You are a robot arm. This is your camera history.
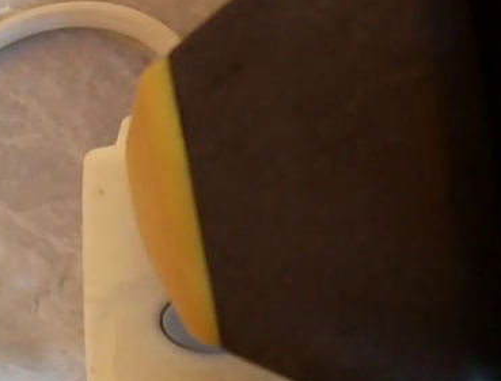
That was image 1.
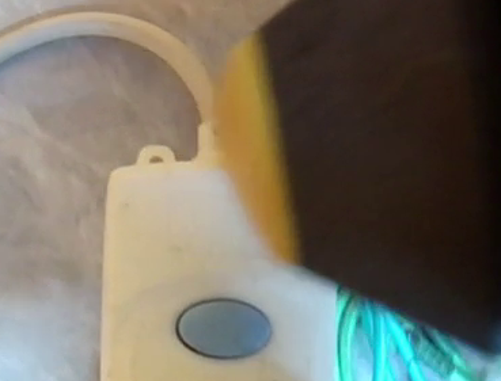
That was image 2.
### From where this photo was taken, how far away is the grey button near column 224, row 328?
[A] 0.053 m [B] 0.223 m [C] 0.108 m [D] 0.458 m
[C]

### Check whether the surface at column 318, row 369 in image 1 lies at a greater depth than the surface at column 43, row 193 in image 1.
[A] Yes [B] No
[B]

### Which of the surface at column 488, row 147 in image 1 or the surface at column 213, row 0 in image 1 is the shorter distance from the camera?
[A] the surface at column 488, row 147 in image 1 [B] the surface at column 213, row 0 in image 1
[A]

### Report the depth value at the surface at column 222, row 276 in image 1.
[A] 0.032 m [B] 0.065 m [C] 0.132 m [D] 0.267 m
[B]

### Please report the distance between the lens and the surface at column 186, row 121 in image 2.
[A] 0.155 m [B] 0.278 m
[A]

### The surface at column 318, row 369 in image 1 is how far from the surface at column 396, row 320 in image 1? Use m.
0.011 m

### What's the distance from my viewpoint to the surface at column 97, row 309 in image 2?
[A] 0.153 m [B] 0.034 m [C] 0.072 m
[A]

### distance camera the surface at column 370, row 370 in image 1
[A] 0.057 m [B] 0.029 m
[A]

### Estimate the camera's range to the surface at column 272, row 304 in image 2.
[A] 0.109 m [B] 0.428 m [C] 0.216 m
[A]

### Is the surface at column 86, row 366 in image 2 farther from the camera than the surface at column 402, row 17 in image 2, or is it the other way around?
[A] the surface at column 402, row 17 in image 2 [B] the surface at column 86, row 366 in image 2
[B]

